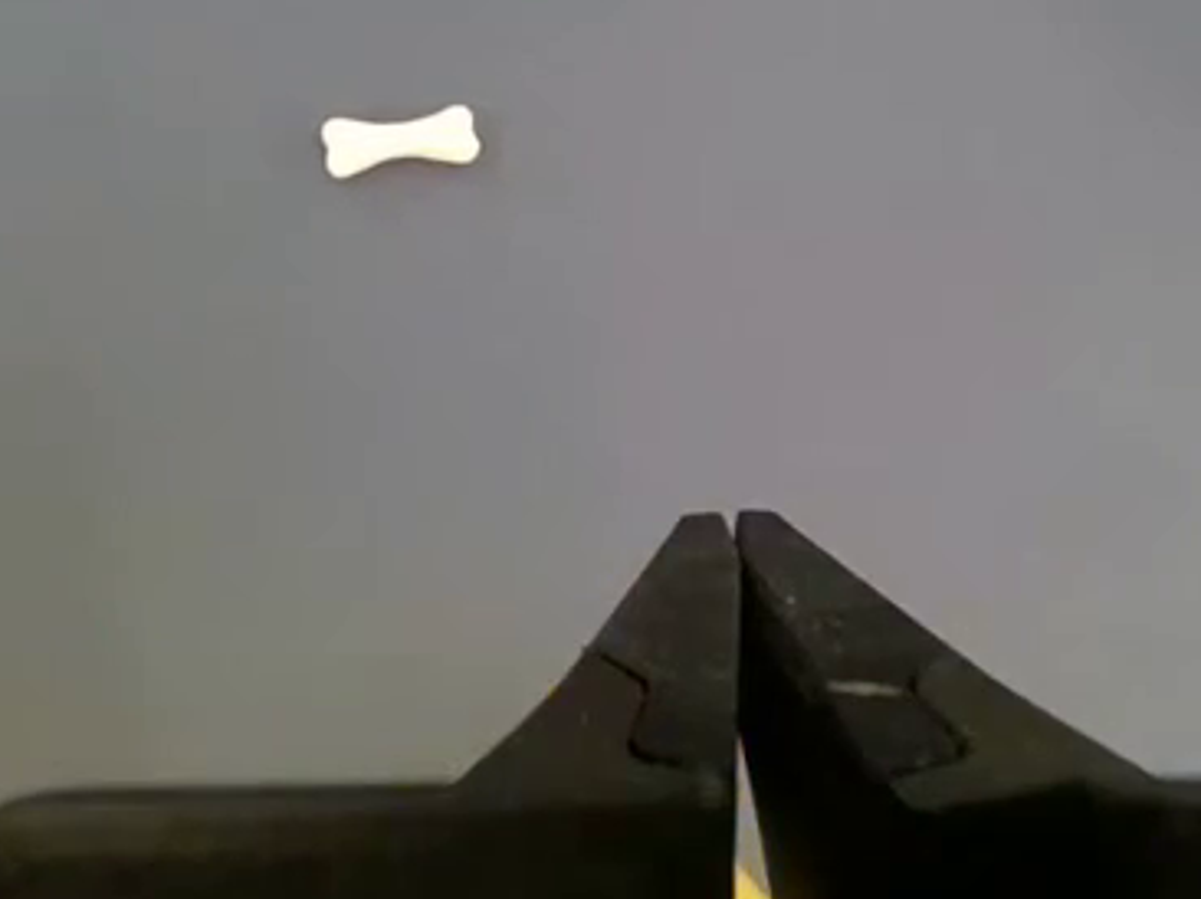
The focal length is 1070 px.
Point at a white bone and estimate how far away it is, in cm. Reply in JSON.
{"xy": [401, 142], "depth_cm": 17.8}
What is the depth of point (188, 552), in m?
0.180
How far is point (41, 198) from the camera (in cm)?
16.9
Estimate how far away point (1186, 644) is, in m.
0.227
